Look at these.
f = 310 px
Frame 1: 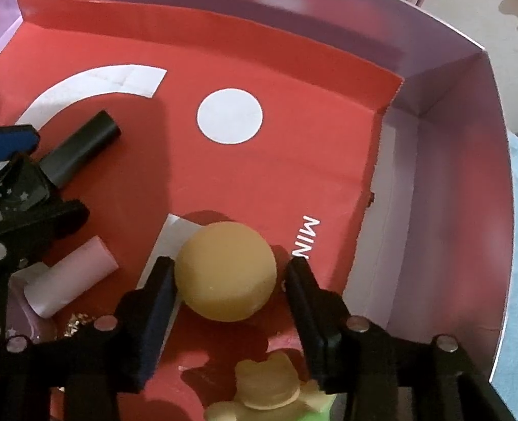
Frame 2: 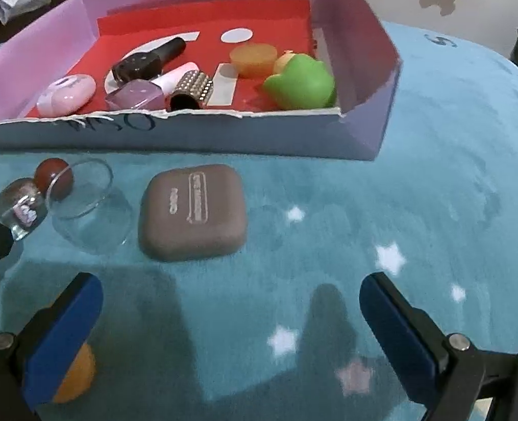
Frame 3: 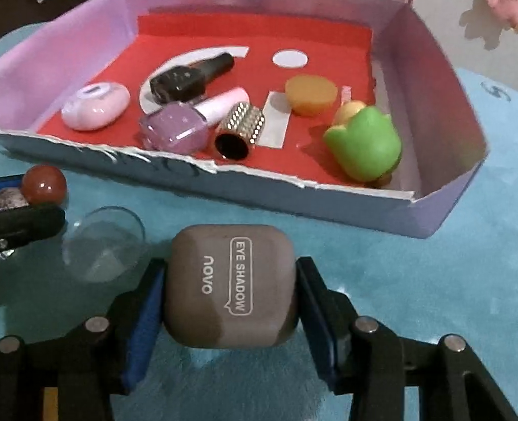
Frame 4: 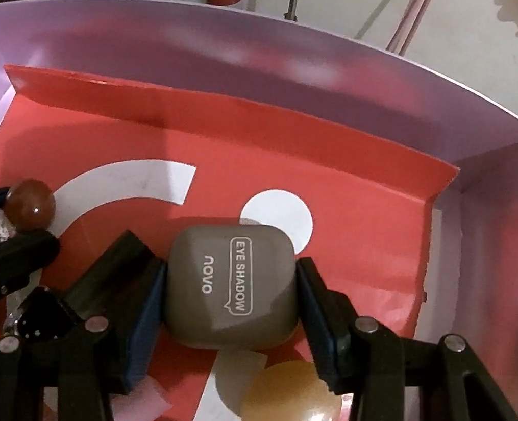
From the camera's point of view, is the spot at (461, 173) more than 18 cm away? No.
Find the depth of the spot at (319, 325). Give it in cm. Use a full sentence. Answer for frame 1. From the lens, the spot at (319, 325) is about 8.4 cm away.
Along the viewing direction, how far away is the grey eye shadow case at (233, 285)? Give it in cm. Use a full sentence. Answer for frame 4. From the lens, the grey eye shadow case at (233, 285) is about 10.8 cm away.
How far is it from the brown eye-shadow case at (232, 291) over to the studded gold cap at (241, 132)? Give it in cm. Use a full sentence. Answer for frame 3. The studded gold cap at (241, 132) lies at a distance from the brown eye-shadow case at (232, 291) of about 9.7 cm.
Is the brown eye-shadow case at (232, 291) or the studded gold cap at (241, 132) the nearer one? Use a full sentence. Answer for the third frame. Between the brown eye-shadow case at (232, 291) and the studded gold cap at (241, 132), the one more in the foreground is the brown eye-shadow case.
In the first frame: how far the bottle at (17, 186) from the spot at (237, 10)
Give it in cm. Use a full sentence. Measured in 3D, the distance from the bottle at (17, 186) to the spot at (237, 10) is 13.6 cm.
